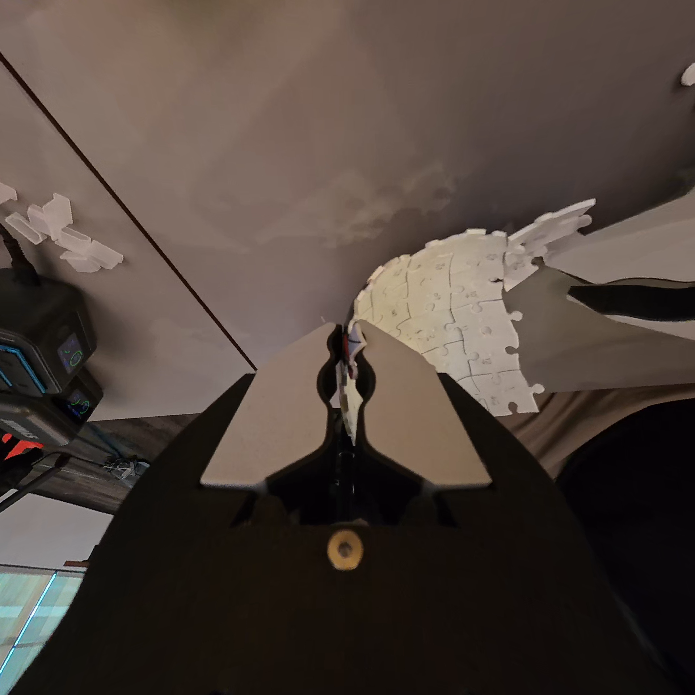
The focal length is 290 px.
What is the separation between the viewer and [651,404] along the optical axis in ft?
0.867

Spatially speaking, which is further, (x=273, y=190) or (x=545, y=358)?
(x=545, y=358)

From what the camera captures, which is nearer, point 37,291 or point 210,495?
point 210,495

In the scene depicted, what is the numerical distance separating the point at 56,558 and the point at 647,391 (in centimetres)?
536.6

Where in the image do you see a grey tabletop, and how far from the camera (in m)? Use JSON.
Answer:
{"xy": [340, 132], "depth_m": 0.116}

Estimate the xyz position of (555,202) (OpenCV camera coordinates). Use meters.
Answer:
(0.093, -0.065, 0.130)

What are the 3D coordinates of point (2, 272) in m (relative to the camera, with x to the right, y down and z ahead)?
(-0.218, -0.047, 0.184)

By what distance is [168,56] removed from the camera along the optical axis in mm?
102

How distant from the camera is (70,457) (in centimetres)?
253.3

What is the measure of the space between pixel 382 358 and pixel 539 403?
0.292 m

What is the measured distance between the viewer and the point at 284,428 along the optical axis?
7.5 cm

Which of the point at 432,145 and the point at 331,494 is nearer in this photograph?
the point at 432,145

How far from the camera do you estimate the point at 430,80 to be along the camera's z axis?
10.2 cm

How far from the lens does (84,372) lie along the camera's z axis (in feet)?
0.912

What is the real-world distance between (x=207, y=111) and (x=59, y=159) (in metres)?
0.088

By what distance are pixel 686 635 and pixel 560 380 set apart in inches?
7.33

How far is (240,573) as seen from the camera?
4.6 centimetres

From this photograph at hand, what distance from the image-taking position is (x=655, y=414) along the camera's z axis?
0.865ft
